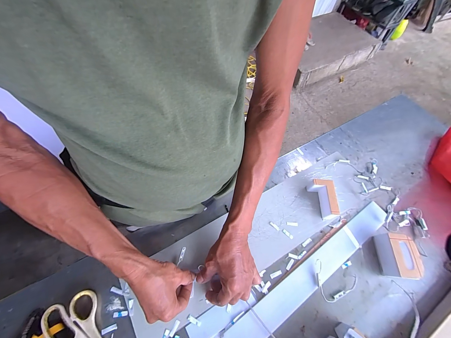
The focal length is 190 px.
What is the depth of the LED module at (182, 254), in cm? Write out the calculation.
Endpoints: (184, 246), (179, 261)
Actual size ≈ 3.2 cm
Apparent size = sqrt((184 - 179)^2 + (261 - 246)^2) = 16 px
Depth = focal length * actual size / apparent size = 190 * 3.2 / 16 = 38.0 cm
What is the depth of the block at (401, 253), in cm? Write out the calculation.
Endpoints: (373, 236), (422, 277)
Actual size ≈ 13.3 cm
Apparent size = sqrt((422 - 373)^2 + (277 - 236)^2) = 64 px
Depth = focal length * actual size / apparent size = 190 * 13.3 / 64 = 39.5 cm
